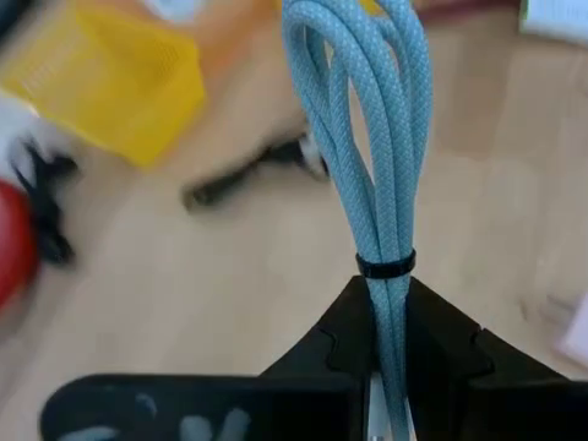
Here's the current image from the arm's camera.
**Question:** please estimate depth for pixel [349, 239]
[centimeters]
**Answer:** 29.5 cm

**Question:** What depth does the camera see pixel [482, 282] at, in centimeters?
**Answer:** 26.4 cm

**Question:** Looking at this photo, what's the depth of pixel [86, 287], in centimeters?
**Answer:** 31.8 cm

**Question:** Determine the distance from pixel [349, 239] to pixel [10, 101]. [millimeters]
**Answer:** 366 mm

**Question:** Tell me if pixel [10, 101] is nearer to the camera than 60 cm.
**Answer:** yes

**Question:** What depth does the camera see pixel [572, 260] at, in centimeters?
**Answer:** 25.8 cm

